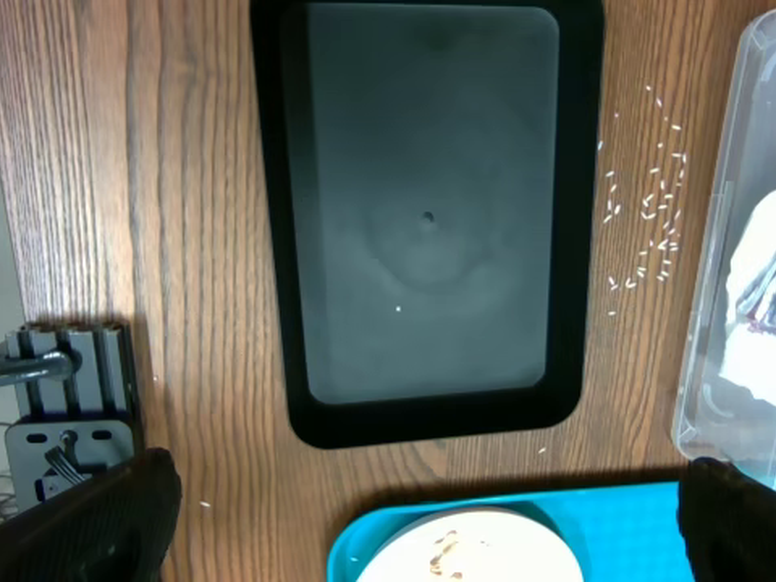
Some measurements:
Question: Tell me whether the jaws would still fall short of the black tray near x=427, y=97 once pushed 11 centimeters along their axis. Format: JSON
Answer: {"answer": true}

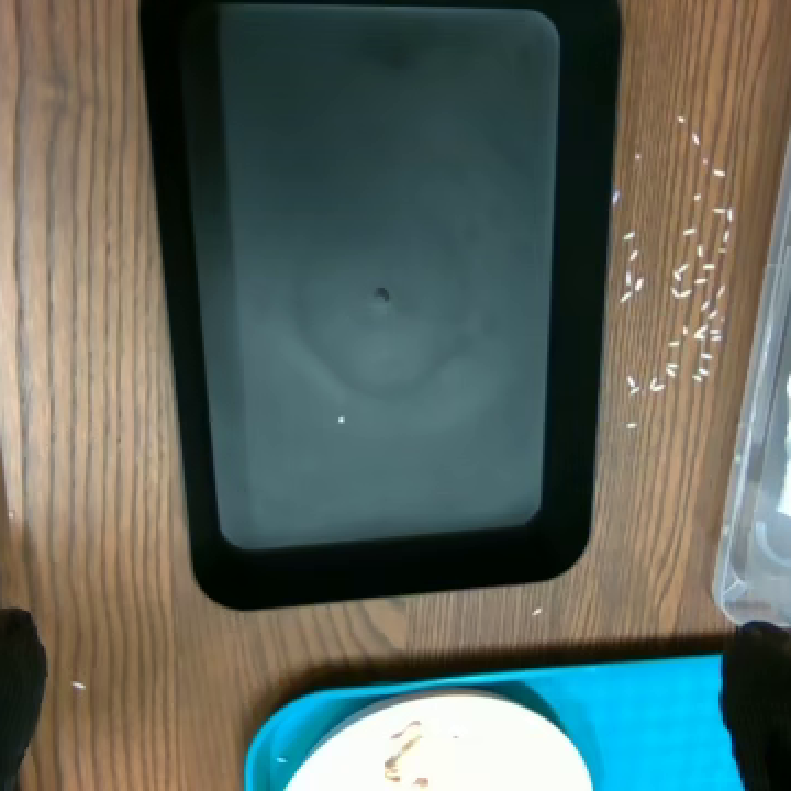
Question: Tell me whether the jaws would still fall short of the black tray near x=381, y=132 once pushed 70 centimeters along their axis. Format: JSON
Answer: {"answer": false}

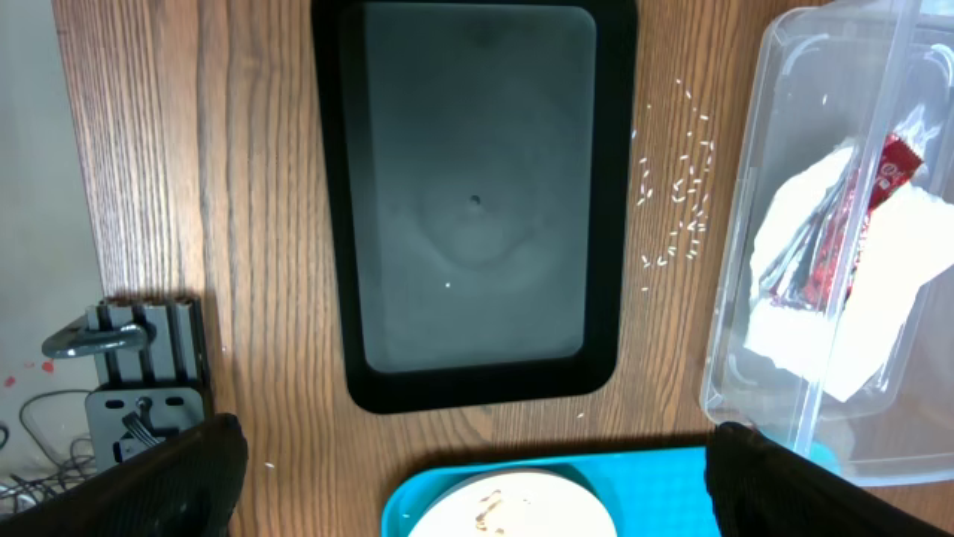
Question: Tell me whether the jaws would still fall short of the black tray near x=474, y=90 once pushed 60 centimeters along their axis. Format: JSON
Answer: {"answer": false}

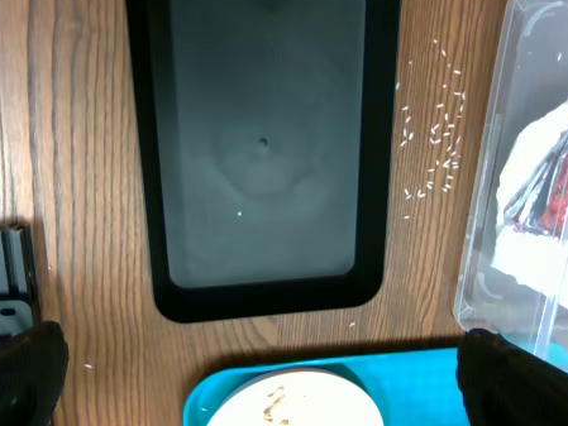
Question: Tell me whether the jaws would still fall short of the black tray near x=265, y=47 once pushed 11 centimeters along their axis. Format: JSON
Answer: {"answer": true}

